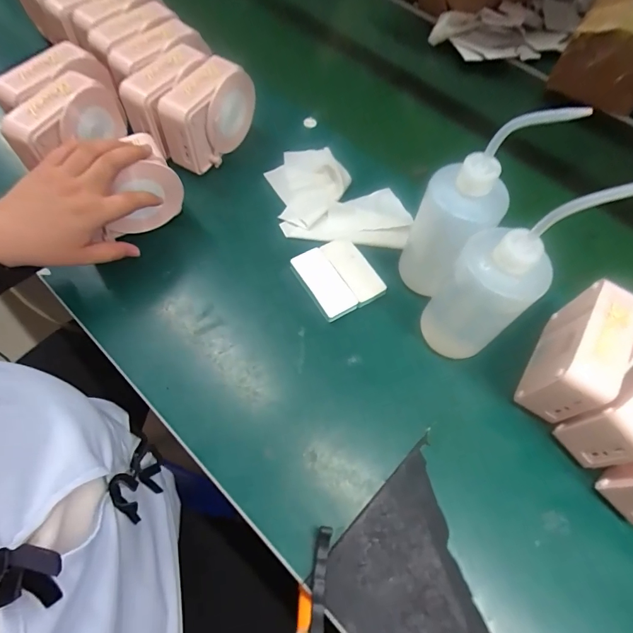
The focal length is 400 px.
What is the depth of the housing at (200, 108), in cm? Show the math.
Edge pixels: (167, 150), (251, 80)
Real size ≈ 14.8 cm
Size in the image = √((251 - 167)² + (150 - 80)²) = 109 px
Depth = focal length · real size / size in the image = 400 · 14.8 / 109 = 54.3 cm
